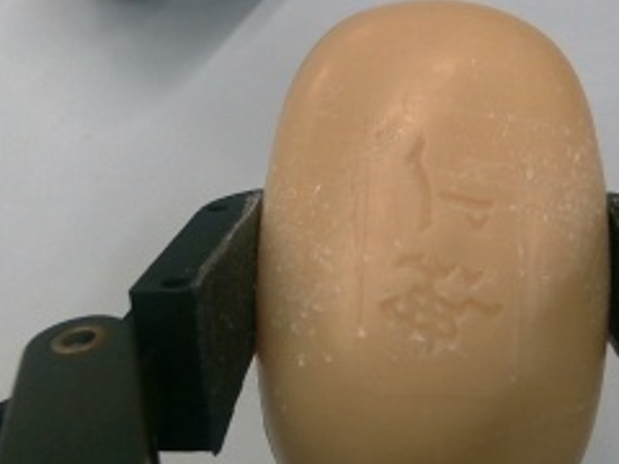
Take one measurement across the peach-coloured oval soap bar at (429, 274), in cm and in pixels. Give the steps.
Real size ≈ 5.4 cm
Endpoints: (259, 274), (607, 274)
Size in the image = 607 - 259 = 348 px
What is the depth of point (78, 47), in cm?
22.3
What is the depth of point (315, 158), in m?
0.083
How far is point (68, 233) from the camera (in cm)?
20.2
